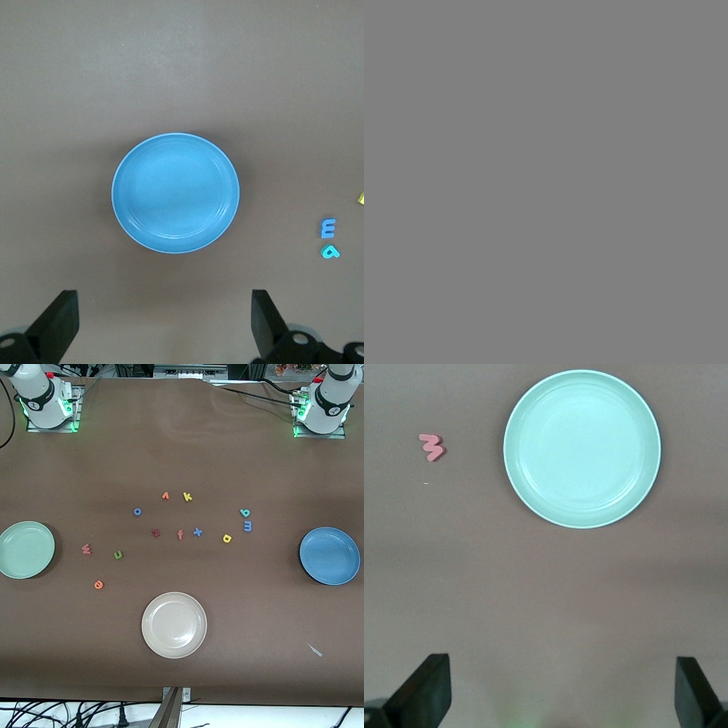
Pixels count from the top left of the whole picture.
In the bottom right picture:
Need depth of the surface at (718, 628) from the camera. I need it in cm.
56.6 centimetres
Which object lies further away from the lens, the green plate located at (582, 448) or the surface at (635, 694)?
the surface at (635, 694)
Compute the depth of the surface at (637, 592) in camera coordinates. I need it in cm.
56.0 centimetres
From the camera's point of view, is the surface at (384, 726) more than 7.5 centimetres away?
yep
How far does the surface at (722, 713) lie from the point of view of this shot in cm?
10.8 centimetres
Would the surface at (372, 496) be more than 90 centimetres from the camera in this shot?
nope
Would the surface at (660, 663) be more than 40 centimetres from the camera in this shot?
yep
